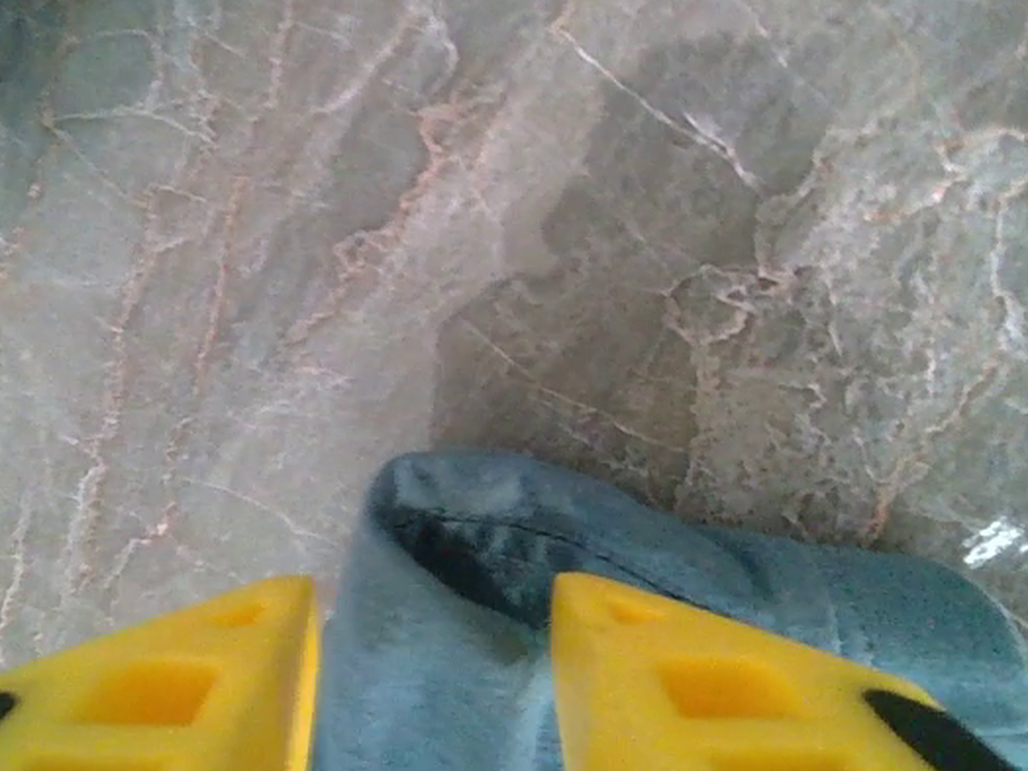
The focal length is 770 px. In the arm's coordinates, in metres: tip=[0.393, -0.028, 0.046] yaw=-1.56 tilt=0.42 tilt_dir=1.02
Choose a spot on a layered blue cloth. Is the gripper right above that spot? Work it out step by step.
Layered blue cloth: pixel (436, 675)
Spot straight below the gripper: (447, 593)
Offset right in the image ~ 0.000 m
Offset up in the image ~ -0.010 m
Image right, in the arm's axes = (cos(yaw), sin(yaw)) = (cos(-1.56), sin(-1.56)) = (0.011, -1.000)
Image up, in the arm's axes = (-sin(yaw), cos(yaw)) = (1.000, 0.011)
Move = offset right * image right + offset up * image up = 0.000 * (0.011, -1.000) + (-0.010) * (1.000, 0.011) = (-0.010, 0.000) m
New position = tip + move = (0.393, -0.028) + (-0.010, 0.000) = (0.383, -0.028) m
Length of the move = sqrt((-0.010)**2 + 0.000**2) = 0.010 m
Lined up (within 0.02 m)? 0.010 < 0.02, so yes
